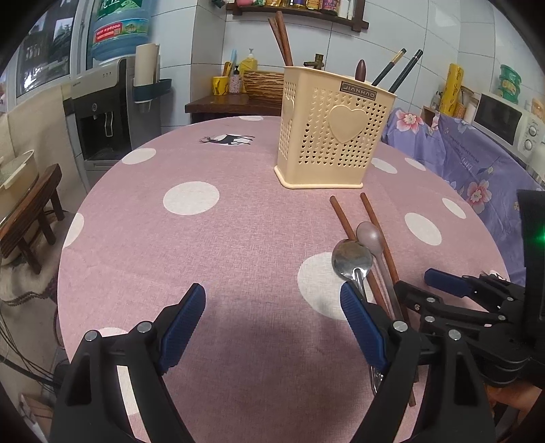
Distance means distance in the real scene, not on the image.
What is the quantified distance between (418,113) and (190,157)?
1.416 meters

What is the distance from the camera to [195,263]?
6.70 inches

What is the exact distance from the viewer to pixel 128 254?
0.164 metres

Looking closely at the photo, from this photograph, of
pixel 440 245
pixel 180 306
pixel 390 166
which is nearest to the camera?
pixel 180 306

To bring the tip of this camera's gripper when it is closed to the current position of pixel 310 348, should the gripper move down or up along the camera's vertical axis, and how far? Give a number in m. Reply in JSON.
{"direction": "down", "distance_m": 0.049}

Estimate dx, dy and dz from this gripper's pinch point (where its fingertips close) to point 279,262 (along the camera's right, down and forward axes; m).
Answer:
(0.006, -0.005, 0.052)

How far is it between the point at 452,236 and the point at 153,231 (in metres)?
0.421

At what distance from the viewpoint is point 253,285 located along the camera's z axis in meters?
0.162

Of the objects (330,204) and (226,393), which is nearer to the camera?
(226,393)

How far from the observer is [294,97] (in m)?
0.197

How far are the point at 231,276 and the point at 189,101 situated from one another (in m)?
0.896

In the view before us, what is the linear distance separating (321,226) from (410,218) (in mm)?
156

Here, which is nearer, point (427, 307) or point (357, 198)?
point (427, 307)

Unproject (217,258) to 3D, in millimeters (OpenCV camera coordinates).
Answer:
(-48, 26, 178)

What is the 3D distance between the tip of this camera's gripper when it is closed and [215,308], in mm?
50

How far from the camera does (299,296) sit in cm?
15.9

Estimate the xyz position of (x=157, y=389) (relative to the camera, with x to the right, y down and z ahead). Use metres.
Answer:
(-0.034, 0.048, 0.041)

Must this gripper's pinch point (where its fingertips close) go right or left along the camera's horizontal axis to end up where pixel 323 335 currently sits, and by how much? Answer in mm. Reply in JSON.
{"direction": "right", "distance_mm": 37}

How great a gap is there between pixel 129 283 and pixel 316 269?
0.542ft

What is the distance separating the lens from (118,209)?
0.207 m

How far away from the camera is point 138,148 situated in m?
0.341

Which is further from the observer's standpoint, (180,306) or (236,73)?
(236,73)

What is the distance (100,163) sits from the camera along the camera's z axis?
0.639 metres

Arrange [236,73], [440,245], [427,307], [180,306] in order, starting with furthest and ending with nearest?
[236,73] > [440,245] > [427,307] > [180,306]

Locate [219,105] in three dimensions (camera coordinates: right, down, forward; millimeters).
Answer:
(-211, -484, 703)

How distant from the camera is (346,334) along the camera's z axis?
0.449 ft

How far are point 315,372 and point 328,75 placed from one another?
265mm
